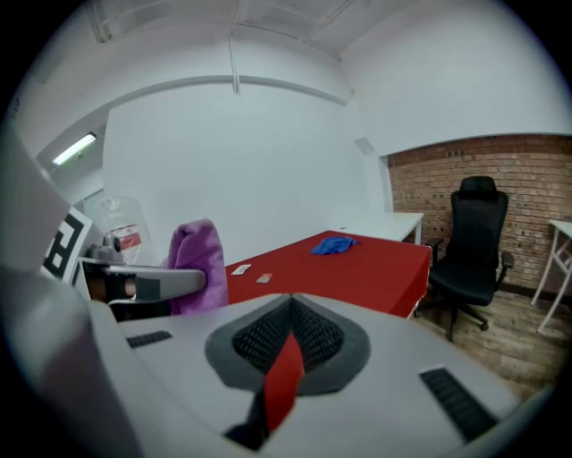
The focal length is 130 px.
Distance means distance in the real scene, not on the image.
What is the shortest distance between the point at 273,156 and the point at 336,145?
0.713m

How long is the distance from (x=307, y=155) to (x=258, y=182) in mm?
499

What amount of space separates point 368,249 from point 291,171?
76.8cm

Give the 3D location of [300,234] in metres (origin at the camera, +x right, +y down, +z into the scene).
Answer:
(0.106, 0.061, 1.080)

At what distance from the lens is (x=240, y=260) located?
89.4cm

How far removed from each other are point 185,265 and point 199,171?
84.6 centimetres

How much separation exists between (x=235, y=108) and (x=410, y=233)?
6.970 feet

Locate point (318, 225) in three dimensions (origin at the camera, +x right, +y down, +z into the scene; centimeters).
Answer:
(26.8, -1.2, 114.6)

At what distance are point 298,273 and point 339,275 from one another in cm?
18.4

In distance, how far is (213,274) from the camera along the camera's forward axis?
0.155 m

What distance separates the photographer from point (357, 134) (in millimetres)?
1283

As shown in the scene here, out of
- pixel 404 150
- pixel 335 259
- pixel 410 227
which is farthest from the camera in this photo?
pixel 404 150

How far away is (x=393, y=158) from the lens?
4.129 feet

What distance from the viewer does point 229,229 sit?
84.7 cm

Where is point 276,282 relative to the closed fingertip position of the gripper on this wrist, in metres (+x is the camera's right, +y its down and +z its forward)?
(-0.041, 0.189, 0.463)

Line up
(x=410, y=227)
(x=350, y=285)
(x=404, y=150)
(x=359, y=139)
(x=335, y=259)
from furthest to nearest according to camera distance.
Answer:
(x=359, y=139) > (x=404, y=150) > (x=410, y=227) > (x=335, y=259) > (x=350, y=285)

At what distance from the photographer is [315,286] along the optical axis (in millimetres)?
490

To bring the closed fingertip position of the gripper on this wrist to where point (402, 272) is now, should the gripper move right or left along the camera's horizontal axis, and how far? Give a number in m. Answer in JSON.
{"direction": "right", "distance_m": 0.456}

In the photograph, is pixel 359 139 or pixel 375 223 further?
pixel 359 139

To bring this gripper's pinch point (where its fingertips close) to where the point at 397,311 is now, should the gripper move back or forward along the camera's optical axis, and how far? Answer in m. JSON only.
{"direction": "forward", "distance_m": 0.205}

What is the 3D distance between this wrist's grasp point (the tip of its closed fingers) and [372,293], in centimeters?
42.5

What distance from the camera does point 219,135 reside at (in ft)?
2.490

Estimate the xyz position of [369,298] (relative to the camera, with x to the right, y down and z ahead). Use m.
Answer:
(0.260, 0.226, 0.362)

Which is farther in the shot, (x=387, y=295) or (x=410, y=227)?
(x=410, y=227)

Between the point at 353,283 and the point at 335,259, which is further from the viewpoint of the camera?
the point at 335,259

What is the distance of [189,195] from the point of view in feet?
2.378

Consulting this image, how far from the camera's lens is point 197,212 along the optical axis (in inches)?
29.71
